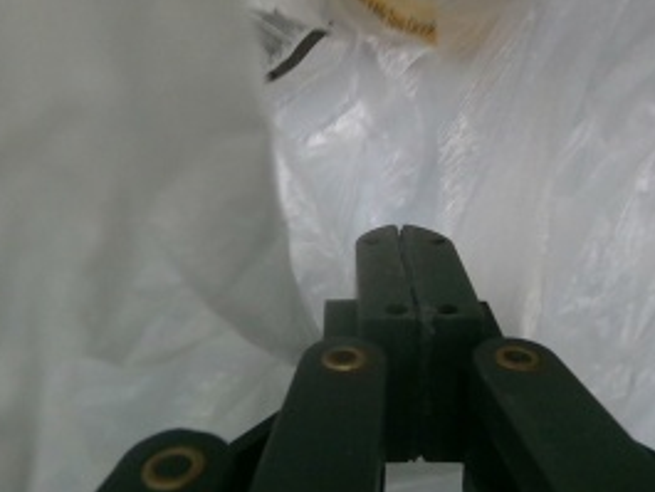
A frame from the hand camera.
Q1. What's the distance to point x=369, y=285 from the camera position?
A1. about 9.0 centimeters

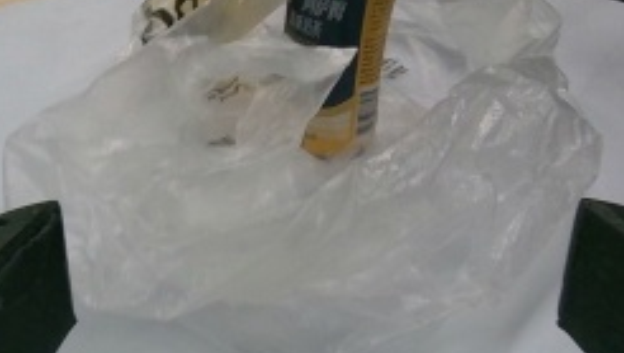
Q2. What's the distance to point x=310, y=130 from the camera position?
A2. about 27.7 centimeters

